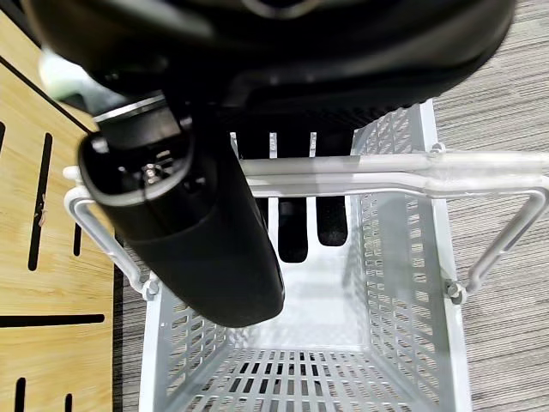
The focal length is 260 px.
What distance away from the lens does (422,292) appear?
0.694 feet

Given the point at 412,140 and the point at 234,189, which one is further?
the point at 412,140

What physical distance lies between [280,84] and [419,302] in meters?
0.218

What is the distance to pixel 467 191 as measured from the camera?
9.6 cm

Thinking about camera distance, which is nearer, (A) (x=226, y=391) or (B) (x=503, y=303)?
(A) (x=226, y=391)

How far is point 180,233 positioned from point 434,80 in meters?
0.066

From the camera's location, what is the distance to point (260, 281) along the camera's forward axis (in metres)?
0.083

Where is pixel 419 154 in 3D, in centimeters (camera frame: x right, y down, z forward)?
(5.5, -2.2, 9.8)

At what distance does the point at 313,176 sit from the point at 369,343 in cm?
36.1

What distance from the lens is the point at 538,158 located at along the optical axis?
9.1 centimetres

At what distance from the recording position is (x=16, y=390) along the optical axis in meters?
0.355

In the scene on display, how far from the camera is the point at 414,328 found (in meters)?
0.255

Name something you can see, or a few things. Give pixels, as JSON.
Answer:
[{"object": "basket", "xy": [403, 282]}]

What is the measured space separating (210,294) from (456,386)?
22.5cm

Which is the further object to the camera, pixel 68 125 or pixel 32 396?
pixel 68 125

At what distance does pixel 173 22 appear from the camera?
0.043 meters

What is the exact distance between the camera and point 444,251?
20.1 centimetres

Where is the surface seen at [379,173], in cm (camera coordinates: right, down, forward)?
(4.0, -1.5, 9.6)
